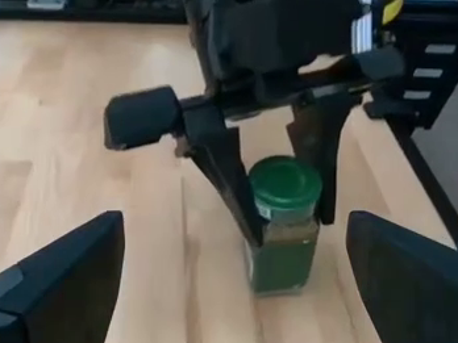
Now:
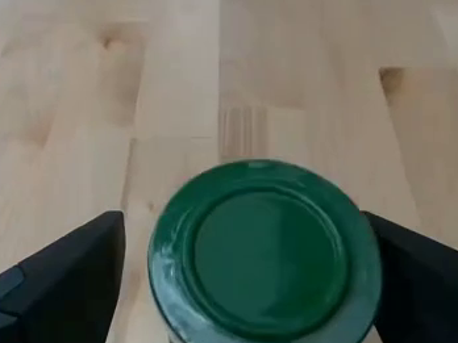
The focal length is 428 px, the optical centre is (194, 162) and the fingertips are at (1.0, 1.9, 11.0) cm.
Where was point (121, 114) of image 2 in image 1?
[172, 162]
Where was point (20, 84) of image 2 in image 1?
[105, 146]
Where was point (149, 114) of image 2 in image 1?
[189, 163]
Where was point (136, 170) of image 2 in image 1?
[188, 193]
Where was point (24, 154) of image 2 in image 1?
[117, 186]
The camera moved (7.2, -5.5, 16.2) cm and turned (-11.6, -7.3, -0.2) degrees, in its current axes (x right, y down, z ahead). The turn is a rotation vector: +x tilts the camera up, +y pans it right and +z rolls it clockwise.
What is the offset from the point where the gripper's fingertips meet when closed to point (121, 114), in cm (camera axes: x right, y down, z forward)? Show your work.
Match in image 1: (172, 162)
Lens distortion: small
With the camera's turn undone = (172, 162) rotated by (11.6, 7.3, 0.2) degrees = (227, 74)
Shift in x = 227 − 121 = 106 px
Pixels from centre = 227 − 194 = 33 px
Depth = (focal length × move right − pixels from centre × move ahead) ÷ shift = (428 × 7.2 − 33 × 16.2) ÷ 106 = (3081.6 − 534.6) ÷ 106 = 2547 ÷ 106 = 24.0 cm
Right of the camera = (x − centre x) × depth ÷ focal length = (121 − 194) × 24.0 ÷ 428 = -4.1 cm
Down from the camera = (y − centre y) × depth ÷ focal length = (114 − 162) × 24.0 ÷ 428 = -2.7 cm
From the fingertips = (right, down, depth) − fingertips = (-4.1, -2.7, 24.0) − (1.0, 1.9, 11.0) = (-5.1, -4.6, 13.0) cm
If I closed now, would that point be between the fingertips? no
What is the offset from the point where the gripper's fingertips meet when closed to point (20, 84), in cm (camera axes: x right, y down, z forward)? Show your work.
Match in image 1: (105, 146)
Lens distortion: small
With the camera's turn undone = (105, 146) rotated by (11.6, 7.3, 0.2) degrees = (159, 58)
Shift in x = 159 − 20 = 139 px
Pixels from centre = 159 − 194 = -35 px
Depth = (focal length × move right − pixels from centre × move ahead) ÷ shift = (428 × 7.2 − (-35) × 16.2) ÷ 139 = (3081.6 − (-567)) ÷ 139 = 3648.6 ÷ 139 = 26.2 cm
Right of the camera = (x − centre x) × depth ÷ focal length = (20 − 194) × 26.2 ÷ 428 = -10.7 cm
Down from the camera = (y − centre y) × depth ÷ focal length = (84 − 162) × 26.2 ÷ 428 = -4.8 cm
From the fingertips = (right, down, depth) − fingertips = (-10.7, -4.8, 26.2) − (1.0, 1.9, 11.0) = (-11.7, -6.7, 15.2) cm
If I closed now, would that point be between the fingertips? no
